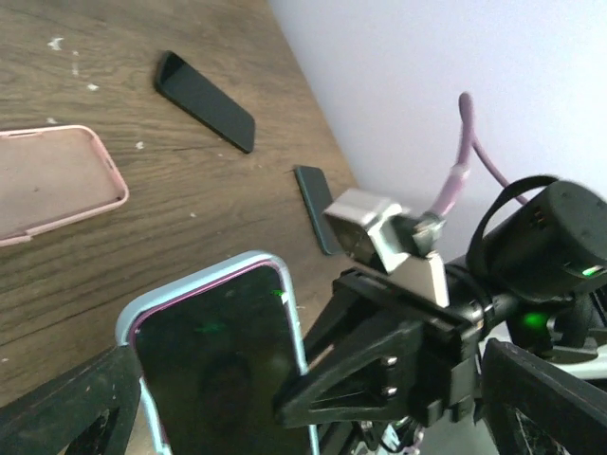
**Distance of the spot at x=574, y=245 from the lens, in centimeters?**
Around 19.7 centimeters.

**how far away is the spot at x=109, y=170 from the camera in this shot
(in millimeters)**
The camera is 329 millimeters from the spot at x=109, y=170.

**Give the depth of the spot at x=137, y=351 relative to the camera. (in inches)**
That's 5.4 inches.

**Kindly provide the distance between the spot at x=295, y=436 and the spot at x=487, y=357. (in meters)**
0.148 meters

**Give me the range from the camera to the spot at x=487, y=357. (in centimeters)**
9.1 centimeters or so.

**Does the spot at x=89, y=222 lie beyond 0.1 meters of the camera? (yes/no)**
yes

